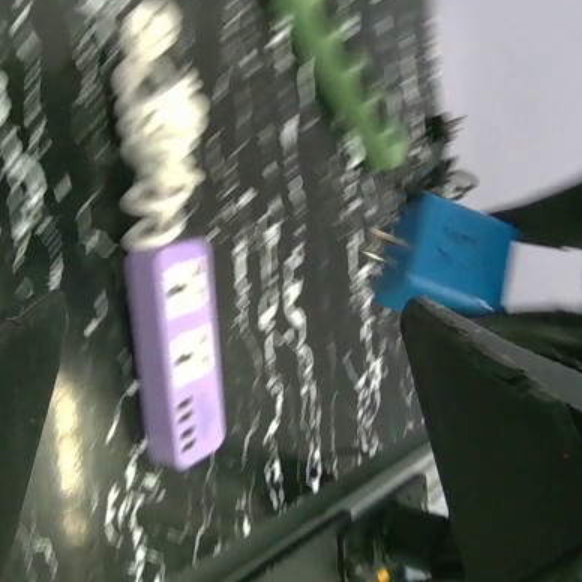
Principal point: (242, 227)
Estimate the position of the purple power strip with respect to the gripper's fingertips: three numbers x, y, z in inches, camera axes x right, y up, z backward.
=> (-1.8, -1.1, -10.1)
